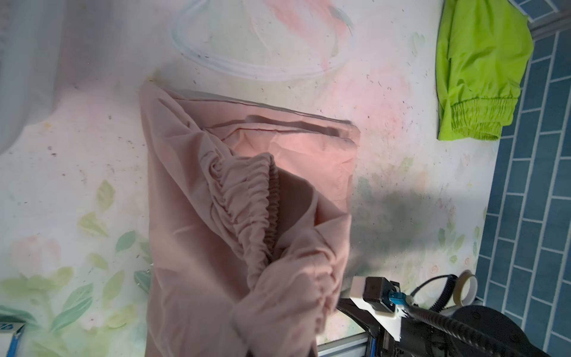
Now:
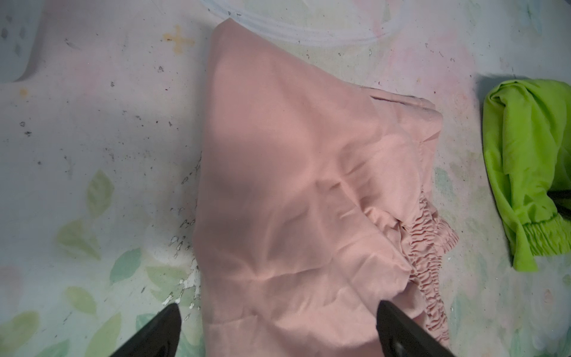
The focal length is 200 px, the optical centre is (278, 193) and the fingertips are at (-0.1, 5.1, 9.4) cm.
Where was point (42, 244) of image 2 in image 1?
[70, 227]
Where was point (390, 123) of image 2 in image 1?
[314, 152]
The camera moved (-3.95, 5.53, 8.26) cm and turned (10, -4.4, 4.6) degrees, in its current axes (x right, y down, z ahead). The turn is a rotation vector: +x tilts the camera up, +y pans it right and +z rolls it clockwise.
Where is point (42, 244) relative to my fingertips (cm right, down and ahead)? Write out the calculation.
Match in image 1: (70, 227)
Lens distortion: small
With the camera's turn undone = (70, 227) rotated by (-10, 4.4, -4.6) degrees = (95, 276)
Disparity in x = 95 - 42 = 53 px
Pixels from centre = 95 - 278 = -183 px
Depth = (focal length * move right - pixels from centre * move ahead) / disparity = (200 * (-3.95) - (-183) * 8.26) / 53 = (-790 - (-1511.58)) / 53 = 721.58 / 53 = 13.6 cm
Right of the camera ≈ -16.1 cm
Down from the camera ≈ 3.2 cm
Offset = (right, down, depth) - fingertips = (-16.1, 3.2, 13.6) - (-0.1, 5.1, 9.4) = (-16.0, -1.9, 4.2) cm
Would closing now pinch that exact spot? no
